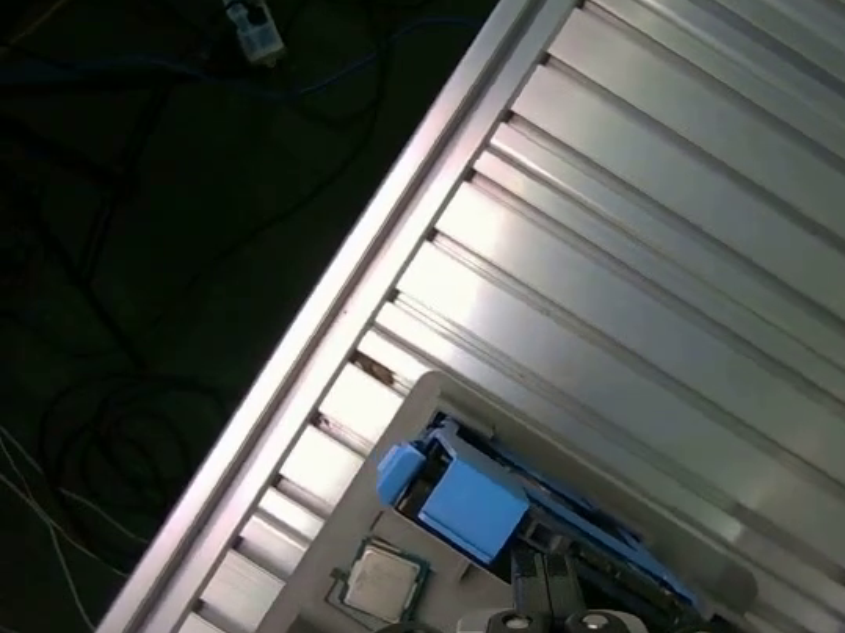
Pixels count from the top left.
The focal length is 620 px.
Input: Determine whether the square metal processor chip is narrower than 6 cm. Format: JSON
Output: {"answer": true}
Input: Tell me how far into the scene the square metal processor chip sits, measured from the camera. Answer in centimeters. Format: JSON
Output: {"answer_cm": 31.5}
